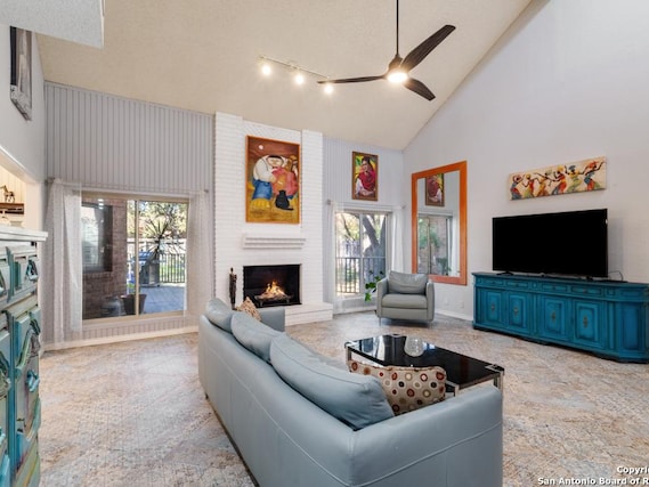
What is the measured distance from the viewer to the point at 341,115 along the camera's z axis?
19.9ft

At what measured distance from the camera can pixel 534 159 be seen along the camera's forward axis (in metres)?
5.00

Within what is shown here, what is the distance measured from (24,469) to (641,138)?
5.79 m

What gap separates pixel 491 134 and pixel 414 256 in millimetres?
2570

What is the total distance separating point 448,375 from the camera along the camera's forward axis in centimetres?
254

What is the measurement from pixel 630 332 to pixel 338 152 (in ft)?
16.1

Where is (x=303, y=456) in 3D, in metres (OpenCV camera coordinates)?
(-0.08, 0.80, 1.32)

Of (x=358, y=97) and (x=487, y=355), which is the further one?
(x=358, y=97)

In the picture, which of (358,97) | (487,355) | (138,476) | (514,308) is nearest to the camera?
(138,476)

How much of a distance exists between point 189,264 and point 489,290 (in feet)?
14.6

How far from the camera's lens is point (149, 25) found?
4028 mm

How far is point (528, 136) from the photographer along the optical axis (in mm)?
5062

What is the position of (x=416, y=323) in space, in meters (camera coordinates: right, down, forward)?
(1.49, 1.29, 5.69)

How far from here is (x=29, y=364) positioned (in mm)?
1434

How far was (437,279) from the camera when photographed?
6495 millimetres

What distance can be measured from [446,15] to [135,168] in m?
4.67

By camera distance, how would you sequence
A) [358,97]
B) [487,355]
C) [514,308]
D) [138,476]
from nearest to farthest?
1. [138,476]
2. [487,355]
3. [514,308]
4. [358,97]

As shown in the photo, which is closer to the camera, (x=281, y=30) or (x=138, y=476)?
(x=138, y=476)

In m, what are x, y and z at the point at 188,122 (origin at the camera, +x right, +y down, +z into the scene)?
(-2.00, -1.78, 5.20)

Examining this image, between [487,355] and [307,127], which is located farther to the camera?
[307,127]

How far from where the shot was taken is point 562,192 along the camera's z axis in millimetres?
4635

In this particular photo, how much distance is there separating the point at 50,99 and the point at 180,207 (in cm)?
195

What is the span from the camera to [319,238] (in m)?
6.29
